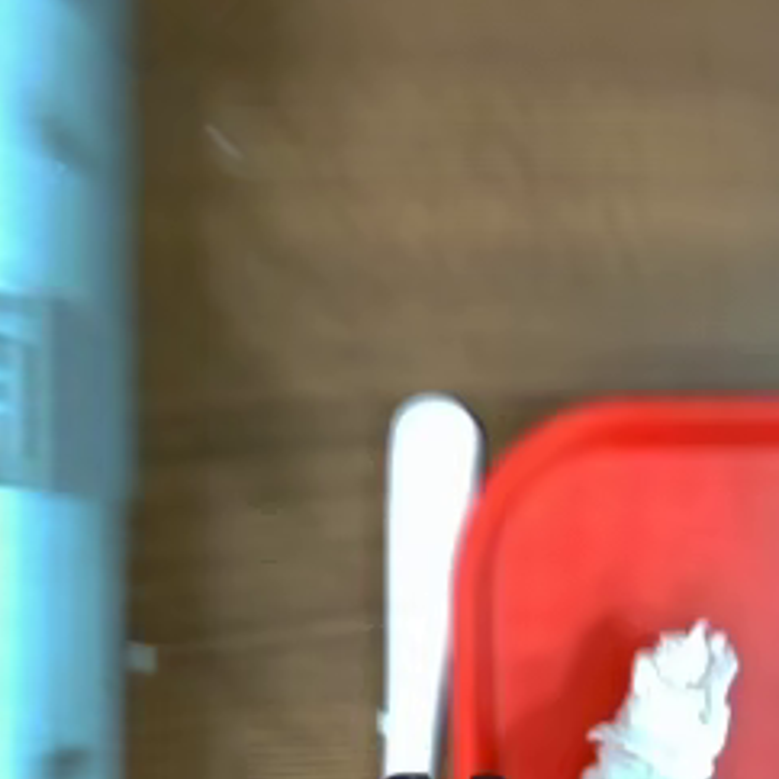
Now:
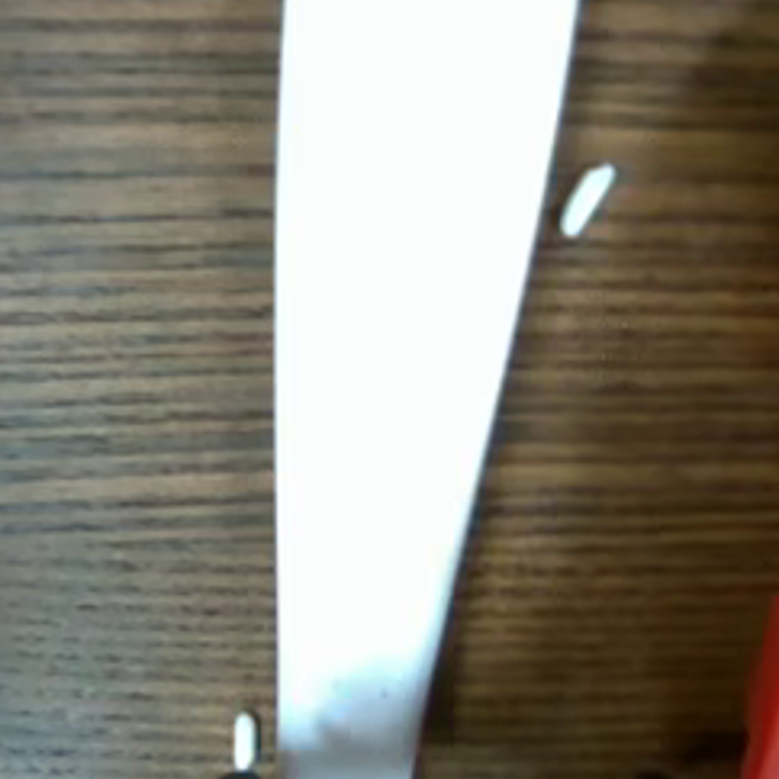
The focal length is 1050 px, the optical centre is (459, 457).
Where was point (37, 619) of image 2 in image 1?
[304, 684]
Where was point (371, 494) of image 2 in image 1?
[432, 616]
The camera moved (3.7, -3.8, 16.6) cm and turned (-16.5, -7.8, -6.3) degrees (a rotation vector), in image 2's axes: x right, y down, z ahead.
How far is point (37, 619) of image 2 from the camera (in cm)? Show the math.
In image 1: (304, 684)
Lens distortion: small
With the camera's turn undone = (304, 684) rotated by (16.5, 7.8, 6.3) degrees = (443, 367)
Disparity in x = 443 - 37 = 406 px
Pixels from centre = 443 - 459 = -16 px
Depth = (focal length * move right - pixels from centre * move ahead) / disparity = (1050 * 3.7 - (-16) * 16.6) / 406 = (3885 - (-265.6)) / 406 = 4150.6 / 406 = 10.2 cm
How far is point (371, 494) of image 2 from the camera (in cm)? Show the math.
In image 1: (432, 616)
Lens distortion: small
With the camera's turn undone = (432, 616) rotated by (16.5, 7.8, 6.3) degrees = (575, 316)
Disparity in x = 575 - 371 = 204 px
Pixels from centre = 575 - 459 = 116 px
Depth = (focal length * move right - pixels from centre * move ahead) / disparity = (1050 * 3.7 - 116 * 16.6) / 204 = (3885 - 1925.6) / 204 = 1959.4 / 204 = 9.6 cm
